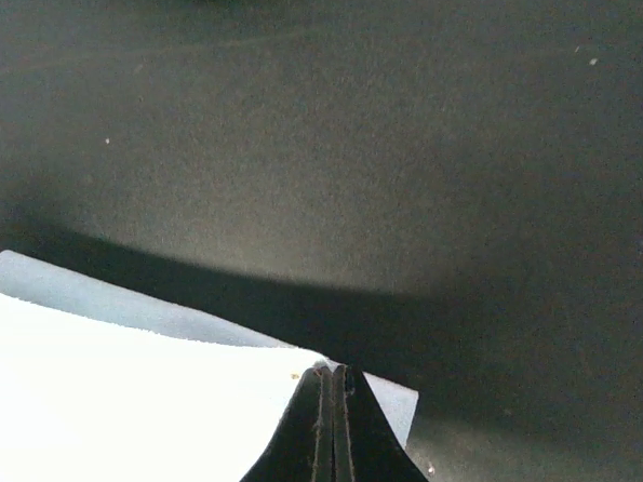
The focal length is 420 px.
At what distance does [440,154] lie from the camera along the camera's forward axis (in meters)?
0.11

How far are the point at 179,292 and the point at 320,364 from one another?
0.05 meters

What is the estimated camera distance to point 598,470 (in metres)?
0.10

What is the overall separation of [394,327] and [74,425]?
0.11 metres

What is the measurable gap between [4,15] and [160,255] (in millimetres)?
94

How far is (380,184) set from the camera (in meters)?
0.11

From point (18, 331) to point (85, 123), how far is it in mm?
68

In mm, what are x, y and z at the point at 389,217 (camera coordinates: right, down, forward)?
(18, -6, 113)

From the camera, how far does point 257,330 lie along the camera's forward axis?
0.401ft

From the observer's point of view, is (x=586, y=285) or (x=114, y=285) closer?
(x=586, y=285)

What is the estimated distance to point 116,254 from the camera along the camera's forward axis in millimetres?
131

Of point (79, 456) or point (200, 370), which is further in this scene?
point (79, 456)

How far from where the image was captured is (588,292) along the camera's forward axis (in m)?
0.10

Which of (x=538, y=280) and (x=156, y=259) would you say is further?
(x=156, y=259)

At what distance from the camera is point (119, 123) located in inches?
5.06

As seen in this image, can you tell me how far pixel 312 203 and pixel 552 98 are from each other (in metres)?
0.07

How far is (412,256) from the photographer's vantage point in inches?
4.41

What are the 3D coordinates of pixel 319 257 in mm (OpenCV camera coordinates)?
(-1, 5, 117)

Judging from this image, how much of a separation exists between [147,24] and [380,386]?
12.4 cm

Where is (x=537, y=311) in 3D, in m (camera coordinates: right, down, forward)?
(0.054, 0.018, 0.106)

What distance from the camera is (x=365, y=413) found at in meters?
0.07
